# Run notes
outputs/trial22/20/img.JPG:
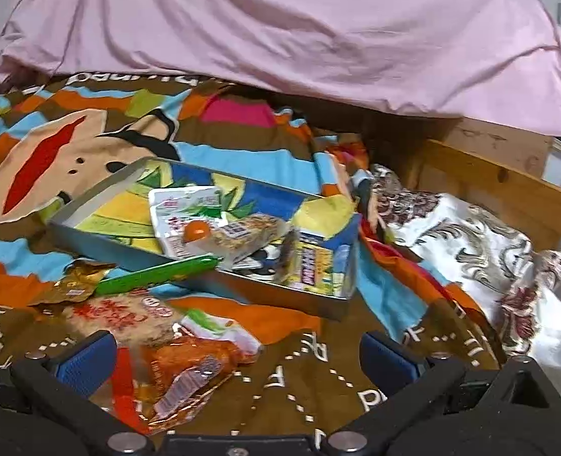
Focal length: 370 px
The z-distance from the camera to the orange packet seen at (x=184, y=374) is 22.6 centimeters.
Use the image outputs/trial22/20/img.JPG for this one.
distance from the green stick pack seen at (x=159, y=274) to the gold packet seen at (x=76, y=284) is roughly 7.9 centimeters
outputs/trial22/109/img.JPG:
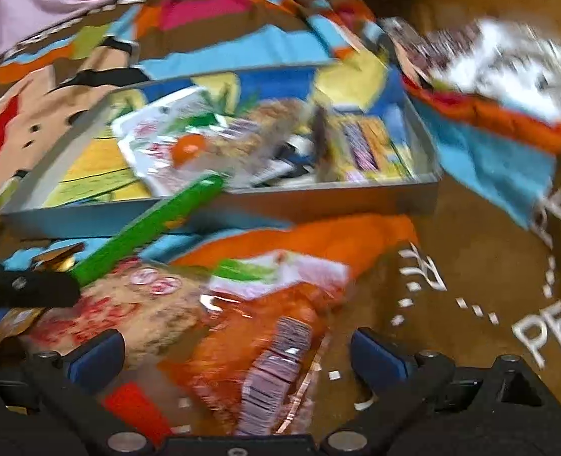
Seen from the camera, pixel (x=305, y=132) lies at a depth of 34.4 centimeters.
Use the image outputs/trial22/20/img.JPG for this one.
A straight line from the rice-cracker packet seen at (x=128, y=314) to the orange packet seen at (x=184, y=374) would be 8.8 centimeters long.
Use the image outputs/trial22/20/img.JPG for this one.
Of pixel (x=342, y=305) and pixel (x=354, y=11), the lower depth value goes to pixel (x=342, y=305).
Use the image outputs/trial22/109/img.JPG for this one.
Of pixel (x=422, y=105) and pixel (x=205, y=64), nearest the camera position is pixel (x=422, y=105).
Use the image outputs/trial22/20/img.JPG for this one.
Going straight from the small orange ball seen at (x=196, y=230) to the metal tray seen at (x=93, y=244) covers 11.9 centimeters.
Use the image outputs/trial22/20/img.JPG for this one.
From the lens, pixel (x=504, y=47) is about 65.2 centimeters away.
